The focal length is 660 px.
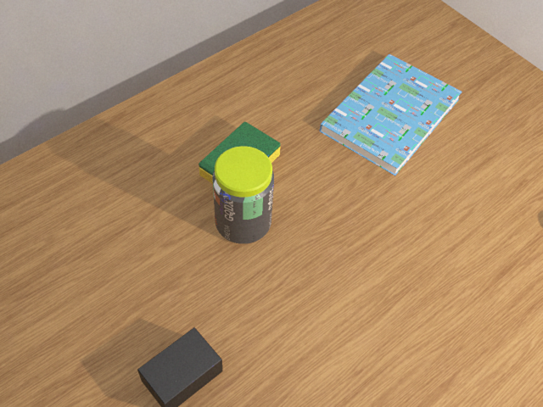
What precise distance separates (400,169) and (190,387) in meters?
0.439

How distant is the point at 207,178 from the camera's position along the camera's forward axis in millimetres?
935

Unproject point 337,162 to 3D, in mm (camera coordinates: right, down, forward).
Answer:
(96, -60, 970)

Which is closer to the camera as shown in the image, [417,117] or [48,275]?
[48,275]

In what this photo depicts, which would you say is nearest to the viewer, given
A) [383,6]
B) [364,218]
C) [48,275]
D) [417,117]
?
[48,275]

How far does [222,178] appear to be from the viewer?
31.24 inches

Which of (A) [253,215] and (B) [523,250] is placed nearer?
(A) [253,215]

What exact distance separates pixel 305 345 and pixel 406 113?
0.404 metres

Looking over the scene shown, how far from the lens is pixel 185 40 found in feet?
3.664

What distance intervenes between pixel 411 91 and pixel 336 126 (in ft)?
0.472

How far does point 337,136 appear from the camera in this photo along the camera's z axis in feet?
3.234

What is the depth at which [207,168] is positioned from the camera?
921mm

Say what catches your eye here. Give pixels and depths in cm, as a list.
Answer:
- jar (243, 194): 79.0 cm
- book (390, 114): 100.5 cm

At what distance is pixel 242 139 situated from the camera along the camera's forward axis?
3.126 ft

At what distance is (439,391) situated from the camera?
2.555ft

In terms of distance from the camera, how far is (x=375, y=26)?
1144mm

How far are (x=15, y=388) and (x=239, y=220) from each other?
325 millimetres

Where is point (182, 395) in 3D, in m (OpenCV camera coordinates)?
(-0.099, 0.215, 0.741)
